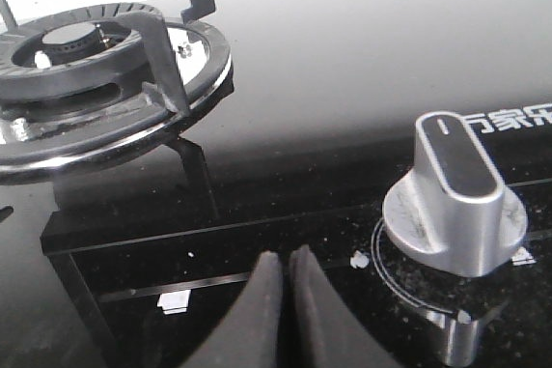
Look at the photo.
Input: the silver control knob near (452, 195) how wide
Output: 3.7cm.
